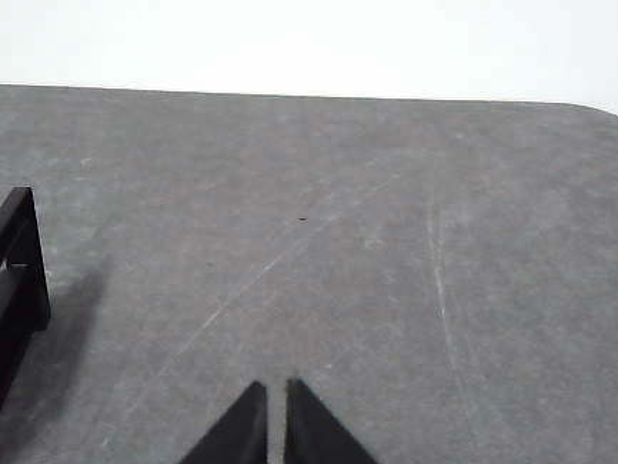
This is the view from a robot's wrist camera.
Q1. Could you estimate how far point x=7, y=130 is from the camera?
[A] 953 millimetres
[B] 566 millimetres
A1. B

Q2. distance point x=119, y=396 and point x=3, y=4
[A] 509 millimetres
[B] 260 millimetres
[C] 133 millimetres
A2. A

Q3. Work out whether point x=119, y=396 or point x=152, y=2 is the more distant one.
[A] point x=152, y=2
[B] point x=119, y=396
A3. A

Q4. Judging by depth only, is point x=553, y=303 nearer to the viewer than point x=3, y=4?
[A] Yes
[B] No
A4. A

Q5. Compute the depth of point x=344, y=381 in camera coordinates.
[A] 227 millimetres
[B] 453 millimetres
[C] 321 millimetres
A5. C

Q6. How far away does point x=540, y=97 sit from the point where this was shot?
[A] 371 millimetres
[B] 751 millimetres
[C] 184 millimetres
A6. B

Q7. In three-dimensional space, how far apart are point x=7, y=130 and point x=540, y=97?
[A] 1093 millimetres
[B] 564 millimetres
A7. B

